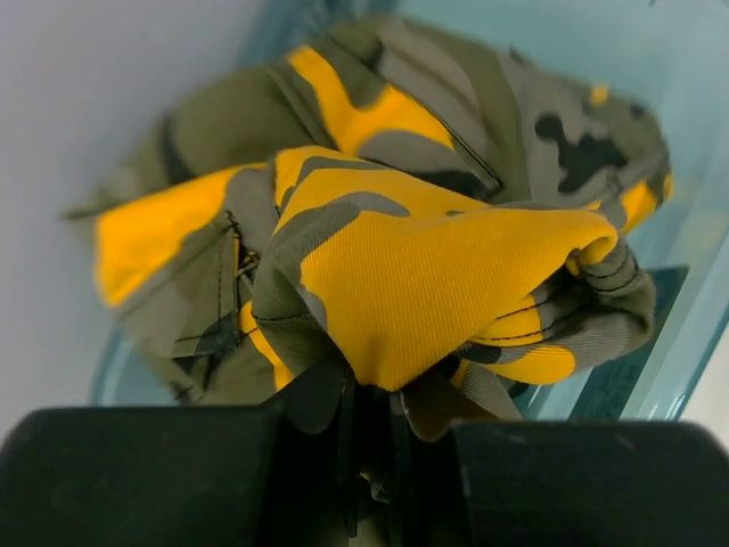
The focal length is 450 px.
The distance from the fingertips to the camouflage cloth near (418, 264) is 56 mm.
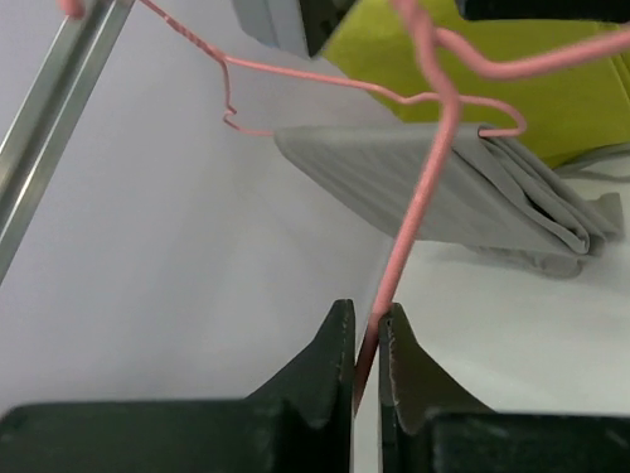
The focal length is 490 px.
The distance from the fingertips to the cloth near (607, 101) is 413 mm.
